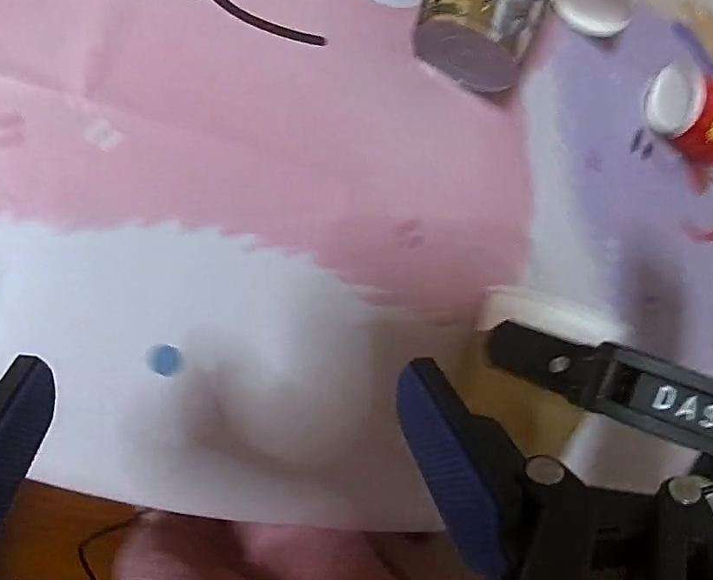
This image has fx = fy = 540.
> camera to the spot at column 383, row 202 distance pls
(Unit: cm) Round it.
Around 30 cm.
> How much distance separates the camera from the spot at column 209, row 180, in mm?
I'd estimate 261 mm.
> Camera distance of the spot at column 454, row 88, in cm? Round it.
It's about 33 cm away.
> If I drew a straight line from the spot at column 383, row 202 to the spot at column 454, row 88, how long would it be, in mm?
It comes to 98 mm.
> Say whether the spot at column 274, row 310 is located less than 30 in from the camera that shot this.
Yes.
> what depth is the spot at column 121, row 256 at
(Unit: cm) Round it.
About 24 cm from the camera.
